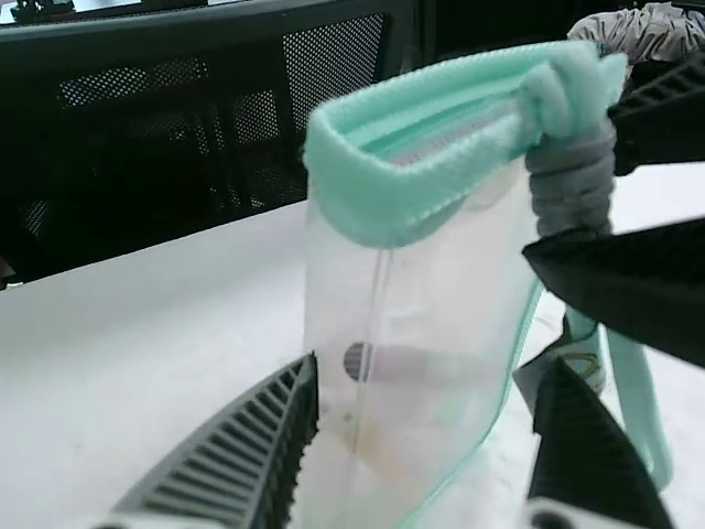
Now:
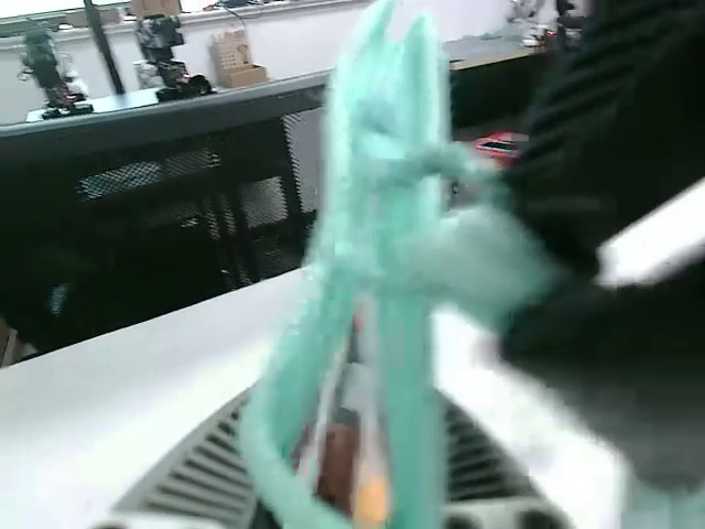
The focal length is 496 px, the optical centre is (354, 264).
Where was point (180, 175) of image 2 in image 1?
[167, 85]
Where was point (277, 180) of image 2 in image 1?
[271, 94]
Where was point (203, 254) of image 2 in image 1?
[191, 170]
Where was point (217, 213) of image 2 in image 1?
[207, 127]
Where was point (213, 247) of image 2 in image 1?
[202, 163]
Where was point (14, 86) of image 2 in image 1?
out of view
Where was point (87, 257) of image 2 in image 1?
[69, 168]
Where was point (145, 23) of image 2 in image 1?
out of view
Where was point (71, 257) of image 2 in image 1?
[51, 168]
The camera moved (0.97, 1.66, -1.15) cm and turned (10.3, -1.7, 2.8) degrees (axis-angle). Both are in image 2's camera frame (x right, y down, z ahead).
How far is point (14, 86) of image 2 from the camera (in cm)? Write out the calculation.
In image 1: out of view, so can't triangulate
Depth by eye ≈ 169.1 cm
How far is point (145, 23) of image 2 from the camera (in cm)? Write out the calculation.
In image 1: out of view, so can't triangulate
Depth by eye ≈ 102.1 cm
